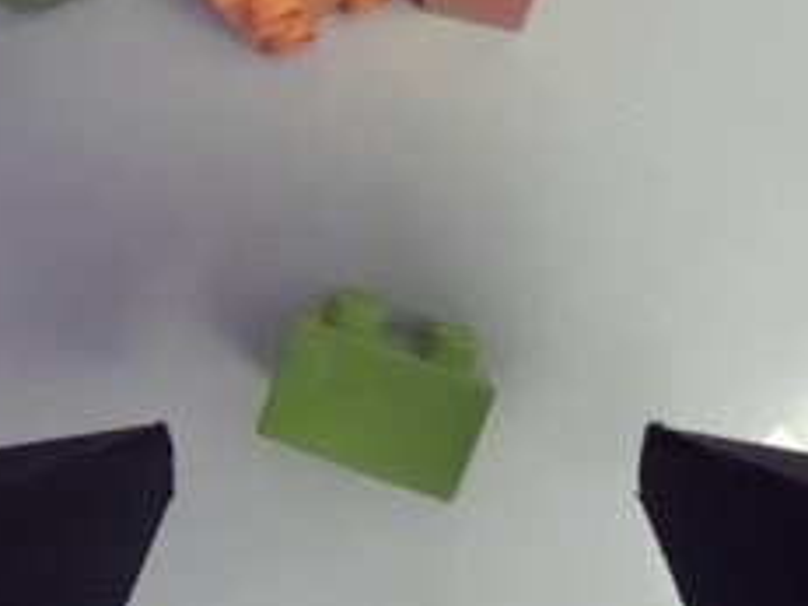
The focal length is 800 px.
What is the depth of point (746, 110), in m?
0.14
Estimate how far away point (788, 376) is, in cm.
14.4
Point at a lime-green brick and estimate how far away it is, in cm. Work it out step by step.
Pixel: (379, 397)
Endpoints: (280, 352), (484, 427)
Span in the image = √((484 − 280)² + (427 − 352)²) = 217 px
True span ≈ 3.2 cm
Depth = focal length × true span / span in the image = 800 × 3.2 / 217 = 11.8 cm
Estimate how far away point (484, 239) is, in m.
0.15
